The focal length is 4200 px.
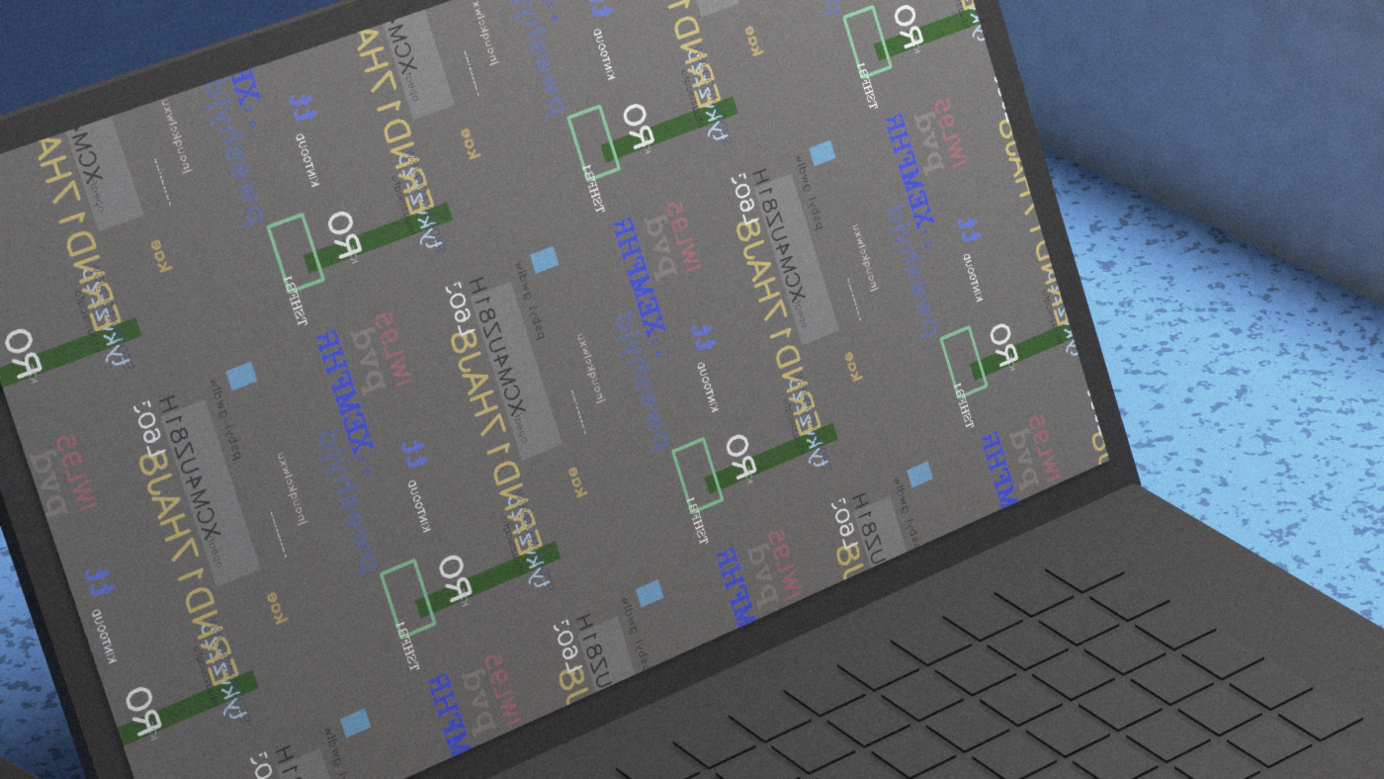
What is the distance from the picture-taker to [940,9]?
1208 millimetres

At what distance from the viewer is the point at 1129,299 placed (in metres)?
1.361

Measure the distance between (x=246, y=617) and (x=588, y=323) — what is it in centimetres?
12.9

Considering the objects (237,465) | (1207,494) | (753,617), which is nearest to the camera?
(237,465)

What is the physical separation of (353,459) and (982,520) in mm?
204

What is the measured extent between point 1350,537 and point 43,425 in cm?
39.9

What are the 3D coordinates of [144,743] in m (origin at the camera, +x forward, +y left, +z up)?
(1.069, 0.139, -0.090)

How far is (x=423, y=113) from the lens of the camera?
3.665ft

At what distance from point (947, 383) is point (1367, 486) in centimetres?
14.2

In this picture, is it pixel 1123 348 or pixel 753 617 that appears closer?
pixel 753 617

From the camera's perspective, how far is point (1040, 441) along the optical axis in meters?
1.222

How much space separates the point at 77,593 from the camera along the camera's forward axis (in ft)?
3.479

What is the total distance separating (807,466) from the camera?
3.866 feet

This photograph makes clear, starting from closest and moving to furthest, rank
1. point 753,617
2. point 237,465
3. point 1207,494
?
1. point 237,465
2. point 753,617
3. point 1207,494

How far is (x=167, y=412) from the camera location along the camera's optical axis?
107.5 cm

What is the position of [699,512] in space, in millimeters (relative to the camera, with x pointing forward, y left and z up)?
(1159, -2, -34)

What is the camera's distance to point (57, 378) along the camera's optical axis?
1059 millimetres

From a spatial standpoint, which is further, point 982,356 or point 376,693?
point 982,356

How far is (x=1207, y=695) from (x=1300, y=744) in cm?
3.3

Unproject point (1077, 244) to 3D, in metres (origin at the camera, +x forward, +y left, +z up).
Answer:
(1.394, -0.128, 0.048)

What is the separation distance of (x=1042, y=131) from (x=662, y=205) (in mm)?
326

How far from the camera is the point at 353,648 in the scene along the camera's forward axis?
110.1 cm

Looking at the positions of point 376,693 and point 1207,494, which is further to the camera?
point 1207,494
